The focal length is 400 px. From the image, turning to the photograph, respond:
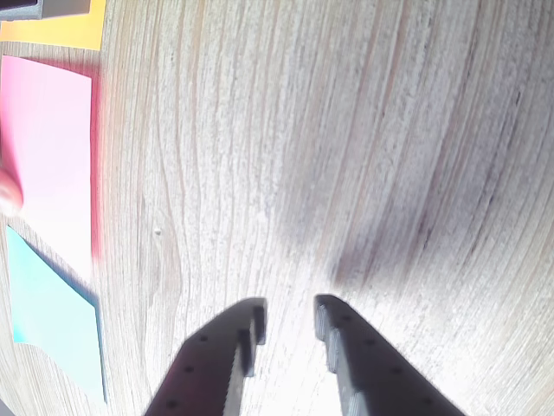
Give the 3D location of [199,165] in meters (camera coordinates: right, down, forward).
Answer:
(-0.028, -0.012, 0.156)

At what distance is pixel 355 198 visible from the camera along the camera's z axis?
13.1 cm

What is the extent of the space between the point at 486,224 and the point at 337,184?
5.3 cm

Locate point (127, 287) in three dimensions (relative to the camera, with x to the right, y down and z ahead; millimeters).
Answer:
(-77, 50, 201)

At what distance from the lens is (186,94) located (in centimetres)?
14.9

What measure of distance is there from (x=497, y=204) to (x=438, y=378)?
77 millimetres

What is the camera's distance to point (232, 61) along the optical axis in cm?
13.6

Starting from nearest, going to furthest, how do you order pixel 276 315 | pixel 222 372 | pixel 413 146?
pixel 222 372 → pixel 413 146 → pixel 276 315

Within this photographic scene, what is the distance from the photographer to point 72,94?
0.179 metres

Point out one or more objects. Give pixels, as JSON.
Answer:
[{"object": "grey block", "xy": [43, 8]}]

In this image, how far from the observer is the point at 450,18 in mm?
100

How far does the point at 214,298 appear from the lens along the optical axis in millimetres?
174

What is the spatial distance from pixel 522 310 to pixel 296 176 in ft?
0.322

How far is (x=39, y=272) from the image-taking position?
252 millimetres

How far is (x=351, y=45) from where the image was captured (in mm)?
116

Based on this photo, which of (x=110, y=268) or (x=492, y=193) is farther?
(x=110, y=268)

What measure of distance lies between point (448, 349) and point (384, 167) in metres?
0.075

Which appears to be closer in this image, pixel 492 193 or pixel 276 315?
pixel 492 193
